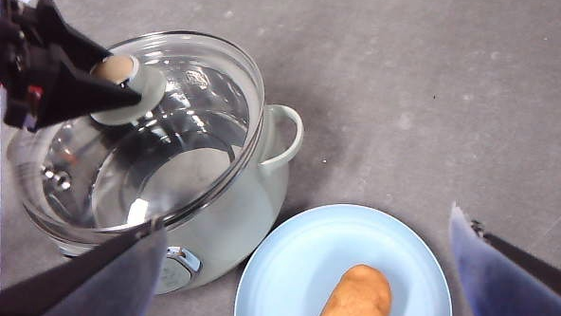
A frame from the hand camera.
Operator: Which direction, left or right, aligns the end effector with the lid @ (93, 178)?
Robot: From what I can see, left.
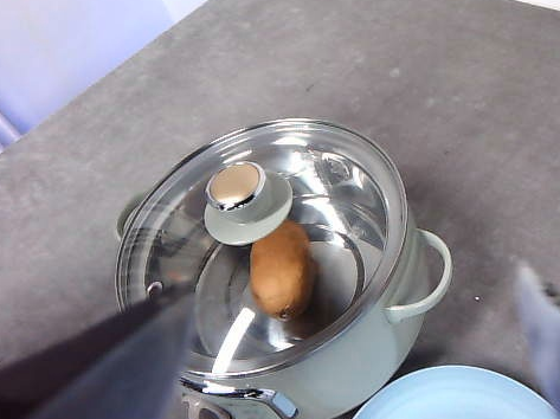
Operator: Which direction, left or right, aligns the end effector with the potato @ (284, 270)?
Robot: From what I can see, left.
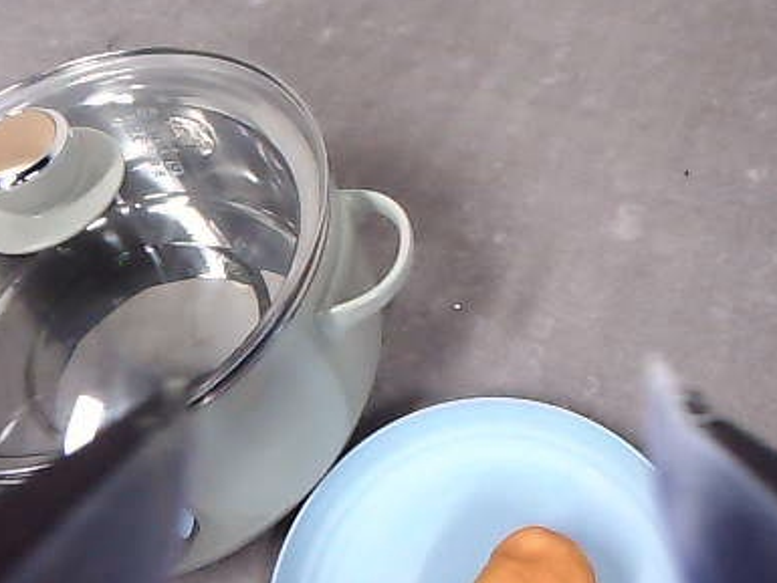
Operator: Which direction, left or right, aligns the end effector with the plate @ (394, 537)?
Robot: From what I can see, left.
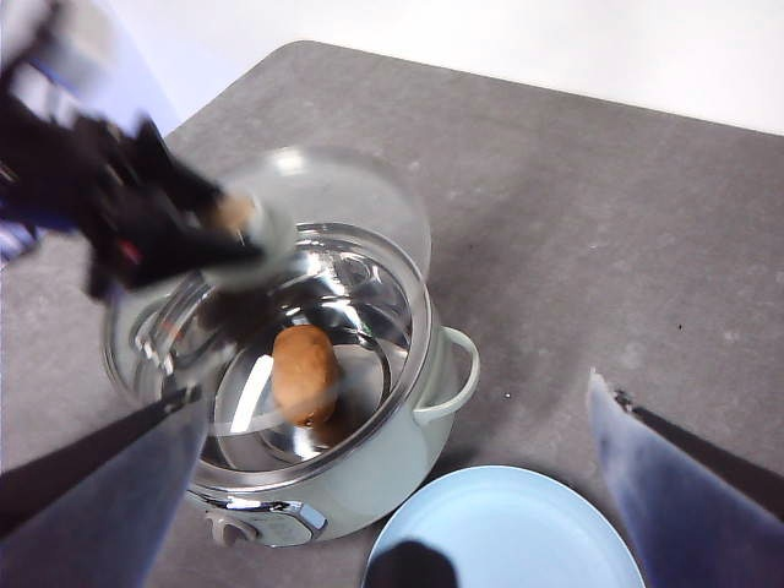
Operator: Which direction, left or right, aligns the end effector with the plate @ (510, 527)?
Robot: From what I can see, right.
